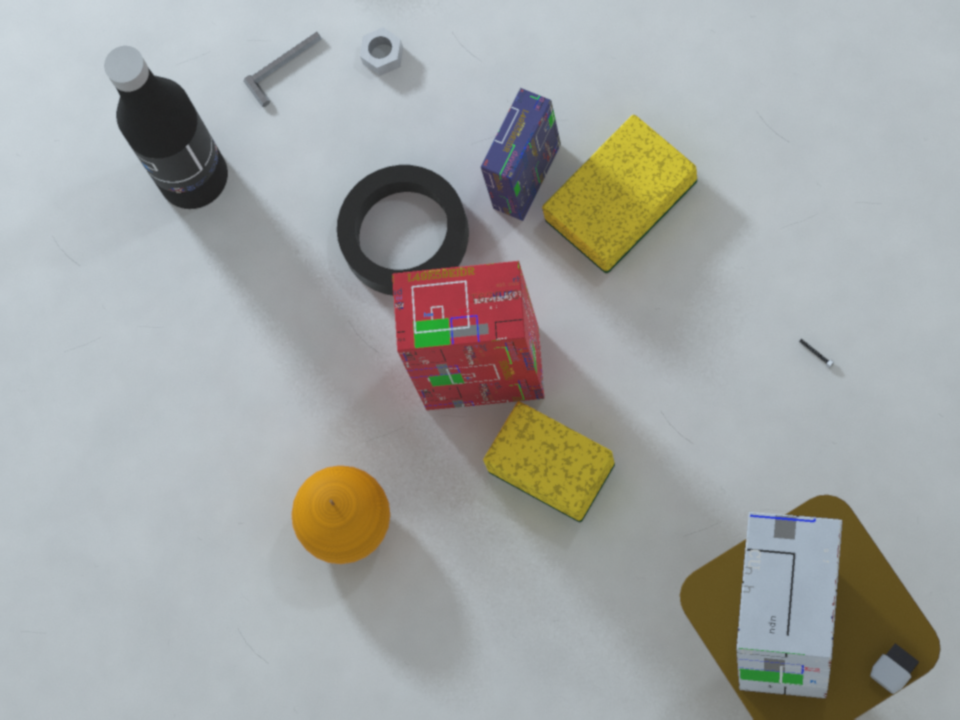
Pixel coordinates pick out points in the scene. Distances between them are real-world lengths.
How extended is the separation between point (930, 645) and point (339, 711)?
1.523 feet

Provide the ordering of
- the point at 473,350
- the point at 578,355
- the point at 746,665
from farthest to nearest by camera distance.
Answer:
the point at 578,355 > the point at 473,350 > the point at 746,665

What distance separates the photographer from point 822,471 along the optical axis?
1.92 meters

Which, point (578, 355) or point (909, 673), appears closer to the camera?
point (909, 673)

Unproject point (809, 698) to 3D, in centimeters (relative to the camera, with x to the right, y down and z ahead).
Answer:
(23.5, 24.1, 175.1)

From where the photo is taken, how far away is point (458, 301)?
5.985 ft

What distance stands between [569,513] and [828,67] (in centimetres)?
43.3

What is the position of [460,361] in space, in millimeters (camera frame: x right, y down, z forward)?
(-15, 1, 1854)

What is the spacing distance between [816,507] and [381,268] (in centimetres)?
42.2

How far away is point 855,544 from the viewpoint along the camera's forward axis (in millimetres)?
1779

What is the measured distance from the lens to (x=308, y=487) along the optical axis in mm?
1901

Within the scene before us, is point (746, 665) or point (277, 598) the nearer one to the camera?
point (746, 665)

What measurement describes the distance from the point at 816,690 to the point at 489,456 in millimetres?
339

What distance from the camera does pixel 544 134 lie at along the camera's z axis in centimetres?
196.1

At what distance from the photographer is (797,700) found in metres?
1.75

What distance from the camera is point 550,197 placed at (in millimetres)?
1984

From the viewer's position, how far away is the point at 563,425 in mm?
1919
